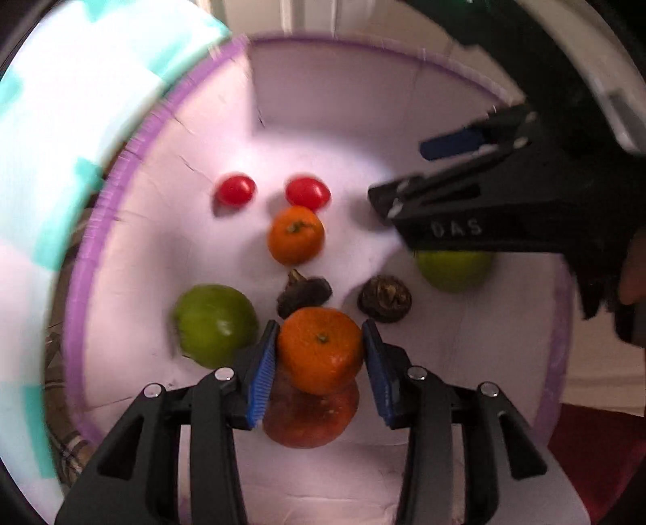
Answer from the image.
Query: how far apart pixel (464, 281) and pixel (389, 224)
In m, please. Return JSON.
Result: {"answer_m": 0.087}
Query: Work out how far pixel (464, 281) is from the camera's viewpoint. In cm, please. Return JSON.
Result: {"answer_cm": 17.5}
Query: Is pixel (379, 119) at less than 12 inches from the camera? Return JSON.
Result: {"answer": true}
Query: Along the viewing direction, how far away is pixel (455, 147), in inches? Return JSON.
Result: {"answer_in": 5.7}
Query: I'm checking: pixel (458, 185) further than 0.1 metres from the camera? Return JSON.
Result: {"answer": false}
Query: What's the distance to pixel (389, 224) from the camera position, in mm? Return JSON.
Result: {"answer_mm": 225}
